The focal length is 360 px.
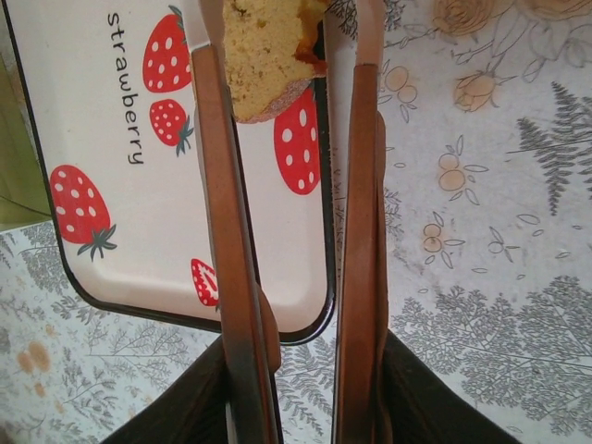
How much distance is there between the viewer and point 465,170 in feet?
0.605

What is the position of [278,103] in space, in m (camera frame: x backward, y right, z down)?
(-0.185, -0.010, -0.063)

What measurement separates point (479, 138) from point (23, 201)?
14.57 inches

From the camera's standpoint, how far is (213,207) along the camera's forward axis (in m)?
0.086

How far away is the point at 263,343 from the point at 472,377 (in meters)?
0.179

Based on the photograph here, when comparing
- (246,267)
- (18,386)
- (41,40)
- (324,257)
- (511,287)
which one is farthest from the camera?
(18,386)

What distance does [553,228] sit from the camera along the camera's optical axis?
0.570ft

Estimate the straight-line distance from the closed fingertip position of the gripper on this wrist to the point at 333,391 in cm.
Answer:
16.4

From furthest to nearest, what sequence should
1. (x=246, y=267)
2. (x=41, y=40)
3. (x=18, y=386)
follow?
(x=18, y=386) > (x=41, y=40) > (x=246, y=267)

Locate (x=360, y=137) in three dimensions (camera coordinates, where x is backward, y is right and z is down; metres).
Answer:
(-0.089, 0.016, -0.022)

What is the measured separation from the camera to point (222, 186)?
0.086m

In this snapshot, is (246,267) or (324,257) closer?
(246,267)

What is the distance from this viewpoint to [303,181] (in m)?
0.220

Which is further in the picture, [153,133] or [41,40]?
[41,40]

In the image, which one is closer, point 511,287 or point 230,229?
point 230,229

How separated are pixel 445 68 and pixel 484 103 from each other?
0.026 meters

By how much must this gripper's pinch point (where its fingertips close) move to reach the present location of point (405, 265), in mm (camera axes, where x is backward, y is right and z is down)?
(-114, 61, -9)

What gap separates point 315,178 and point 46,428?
50.9 centimetres

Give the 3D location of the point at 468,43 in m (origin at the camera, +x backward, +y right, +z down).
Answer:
(-0.171, 0.082, -0.088)

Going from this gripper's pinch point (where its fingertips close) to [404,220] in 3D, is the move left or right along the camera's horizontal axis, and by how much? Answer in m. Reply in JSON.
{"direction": "right", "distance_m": 0.059}

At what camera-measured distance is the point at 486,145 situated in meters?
0.178

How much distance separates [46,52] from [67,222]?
143mm

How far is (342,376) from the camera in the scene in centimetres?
8.0

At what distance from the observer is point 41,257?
0.375 meters

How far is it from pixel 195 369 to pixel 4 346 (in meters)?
0.539

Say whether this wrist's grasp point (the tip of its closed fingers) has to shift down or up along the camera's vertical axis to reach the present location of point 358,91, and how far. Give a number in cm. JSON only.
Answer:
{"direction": "up", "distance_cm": 6.7}

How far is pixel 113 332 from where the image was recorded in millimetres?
350
